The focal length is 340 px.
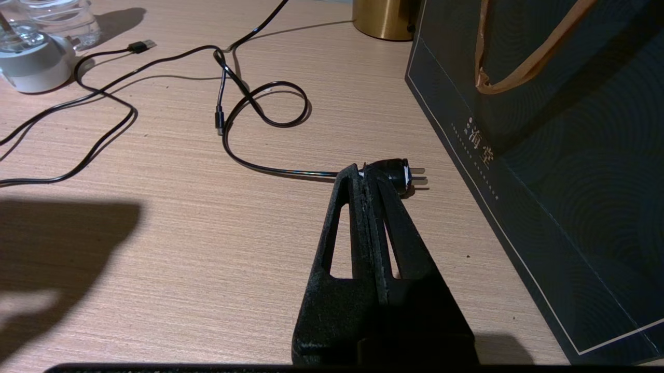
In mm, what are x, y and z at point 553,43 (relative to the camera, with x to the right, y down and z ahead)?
(107, -70, 159)

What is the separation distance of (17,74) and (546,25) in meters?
0.49

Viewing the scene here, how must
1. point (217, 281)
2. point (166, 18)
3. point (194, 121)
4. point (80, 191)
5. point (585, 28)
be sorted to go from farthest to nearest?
1. point (166, 18)
2. point (194, 121)
3. point (80, 191)
4. point (217, 281)
5. point (585, 28)

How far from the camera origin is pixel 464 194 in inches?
11.91

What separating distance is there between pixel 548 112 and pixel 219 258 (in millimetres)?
246

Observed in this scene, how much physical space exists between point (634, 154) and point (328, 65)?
34.4cm

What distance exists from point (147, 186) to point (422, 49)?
1.007ft

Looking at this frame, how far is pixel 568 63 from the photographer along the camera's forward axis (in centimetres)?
18.2

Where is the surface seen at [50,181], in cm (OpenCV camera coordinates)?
(-25.8, -0.7, 30.1)

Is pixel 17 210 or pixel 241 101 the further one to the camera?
pixel 241 101

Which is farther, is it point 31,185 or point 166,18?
point 166,18

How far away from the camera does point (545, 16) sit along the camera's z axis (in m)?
0.19

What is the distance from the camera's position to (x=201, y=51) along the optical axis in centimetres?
44.6

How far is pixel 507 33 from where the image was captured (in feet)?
0.73

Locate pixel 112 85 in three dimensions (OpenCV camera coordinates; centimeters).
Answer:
(-26.4, -12.5, 39.7)

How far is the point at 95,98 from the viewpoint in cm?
38.0

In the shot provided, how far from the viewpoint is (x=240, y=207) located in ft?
0.94

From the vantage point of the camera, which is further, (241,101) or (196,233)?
(241,101)

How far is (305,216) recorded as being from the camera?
0.28m

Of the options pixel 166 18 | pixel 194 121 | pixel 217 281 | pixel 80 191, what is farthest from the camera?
pixel 166 18

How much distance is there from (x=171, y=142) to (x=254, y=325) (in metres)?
0.21

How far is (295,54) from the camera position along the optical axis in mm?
446

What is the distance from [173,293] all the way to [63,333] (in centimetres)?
7.1
